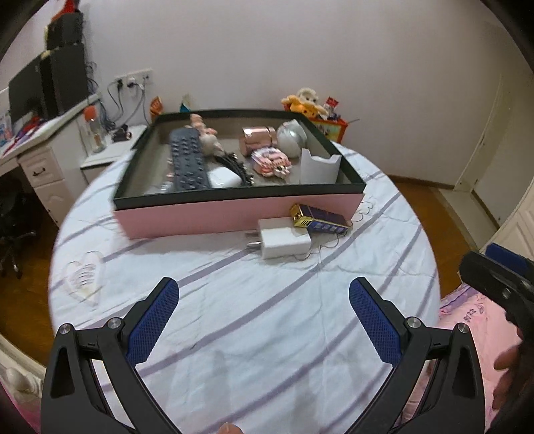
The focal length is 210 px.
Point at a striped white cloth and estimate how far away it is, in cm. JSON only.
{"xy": [254, 320], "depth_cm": 16.3}
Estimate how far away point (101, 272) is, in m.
0.165
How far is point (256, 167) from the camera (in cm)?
29.2
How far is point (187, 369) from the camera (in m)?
0.125
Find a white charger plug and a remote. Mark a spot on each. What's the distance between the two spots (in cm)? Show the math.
White charger plug: pixel (284, 242), depth ≈ 20.3 cm
Remote: pixel (189, 160), depth ≈ 24.4 cm
Gap across the image ≈ 15.1 cm
Depth gap = 24.4 - 20.3 = 4.1 cm
Straight-line distance = sqrt(gap across the image^2 + depth gap^2) = sqrt(15.1^2 + 4.1^2) = 15.6 cm
